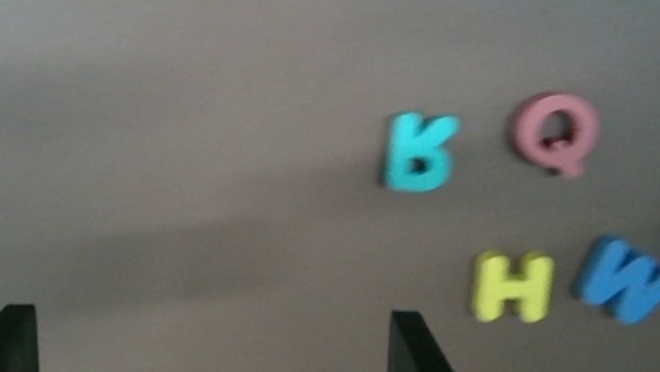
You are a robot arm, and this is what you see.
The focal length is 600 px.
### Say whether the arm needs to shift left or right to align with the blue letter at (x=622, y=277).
right

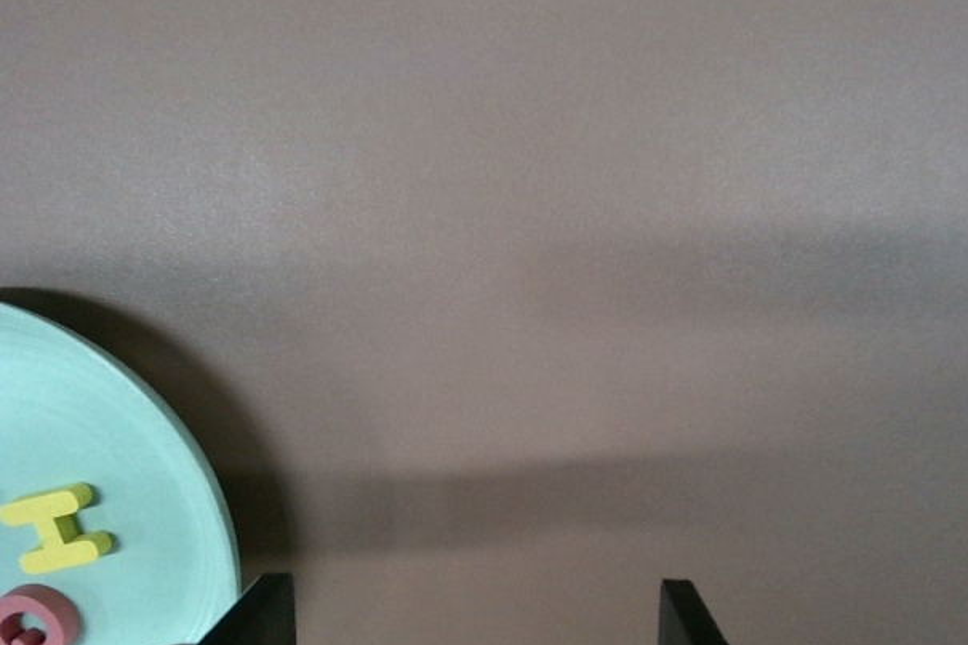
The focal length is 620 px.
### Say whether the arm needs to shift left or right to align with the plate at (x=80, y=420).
left

